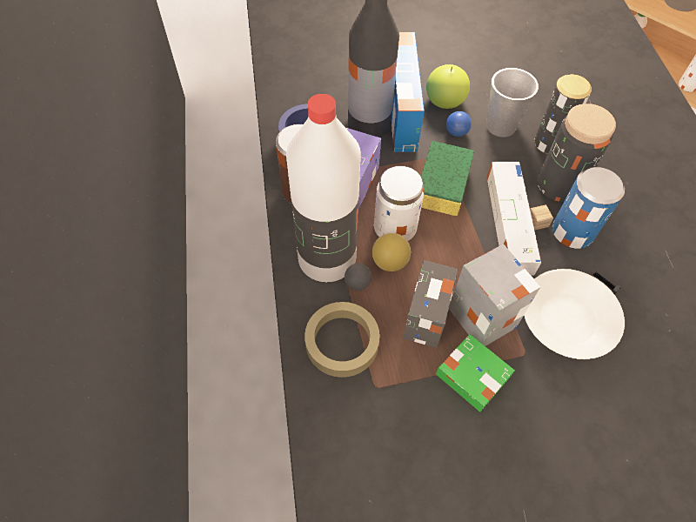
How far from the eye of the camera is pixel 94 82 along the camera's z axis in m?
0.99

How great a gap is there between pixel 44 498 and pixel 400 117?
70.4 centimetres

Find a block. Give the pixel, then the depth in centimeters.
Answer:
[541, 217], 91.2 centimeters

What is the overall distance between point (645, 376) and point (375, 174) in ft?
1.65

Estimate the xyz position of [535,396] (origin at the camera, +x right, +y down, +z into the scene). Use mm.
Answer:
(251, 181, 791)

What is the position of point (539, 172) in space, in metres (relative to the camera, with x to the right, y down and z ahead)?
(0.314, -0.145, 0.970)

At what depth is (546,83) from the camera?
110.5 cm

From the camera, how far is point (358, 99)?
3.143ft

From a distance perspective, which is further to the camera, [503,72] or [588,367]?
[503,72]

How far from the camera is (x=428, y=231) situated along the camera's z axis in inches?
36.40

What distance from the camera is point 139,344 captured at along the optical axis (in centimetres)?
106.6

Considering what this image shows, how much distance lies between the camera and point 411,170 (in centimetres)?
84.4

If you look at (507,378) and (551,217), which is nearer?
(507,378)

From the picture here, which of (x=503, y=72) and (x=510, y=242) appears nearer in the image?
(x=510, y=242)

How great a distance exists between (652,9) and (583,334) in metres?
1.50

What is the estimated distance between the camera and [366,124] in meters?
1.00

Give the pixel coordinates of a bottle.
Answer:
[324,191]

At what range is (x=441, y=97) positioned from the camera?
40.33 inches

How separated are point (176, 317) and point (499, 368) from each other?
868mm
